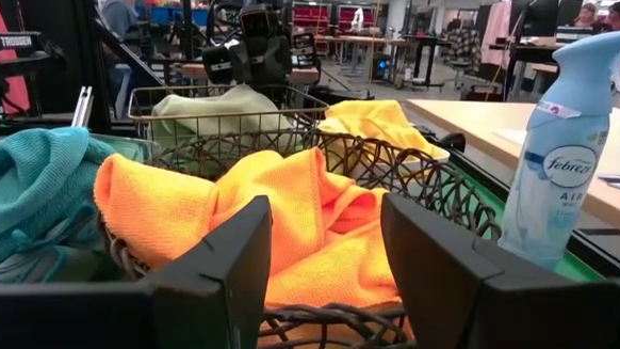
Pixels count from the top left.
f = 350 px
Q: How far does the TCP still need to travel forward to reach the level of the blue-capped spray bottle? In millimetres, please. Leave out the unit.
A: 201
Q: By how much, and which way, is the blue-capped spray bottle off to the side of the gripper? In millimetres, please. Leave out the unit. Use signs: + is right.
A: +238
